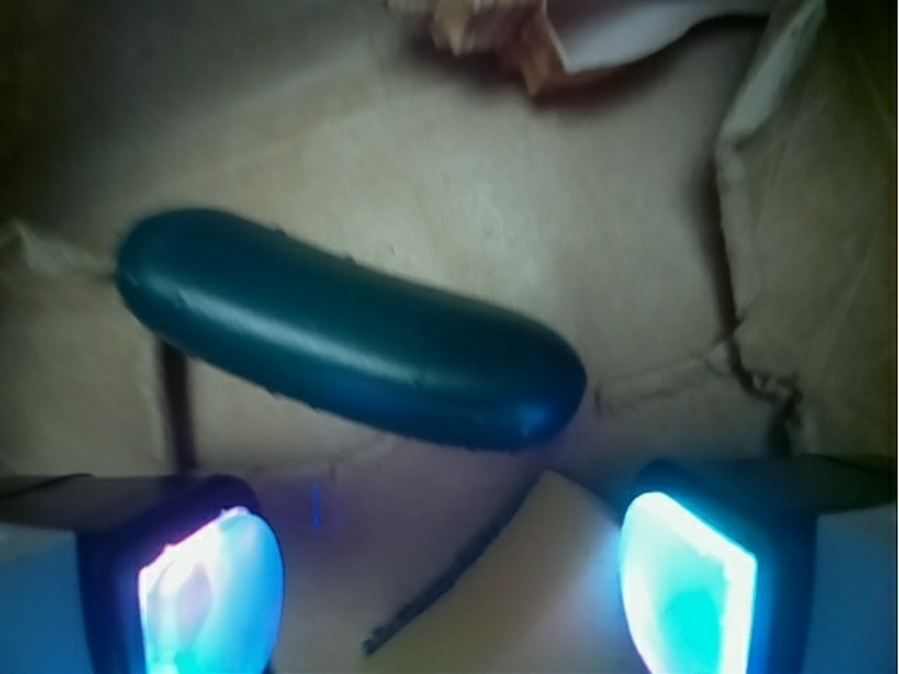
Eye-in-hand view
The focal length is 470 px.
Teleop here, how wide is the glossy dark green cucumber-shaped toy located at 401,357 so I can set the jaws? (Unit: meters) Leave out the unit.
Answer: 0.02
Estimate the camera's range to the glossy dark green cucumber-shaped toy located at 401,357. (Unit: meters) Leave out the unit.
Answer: 0.06
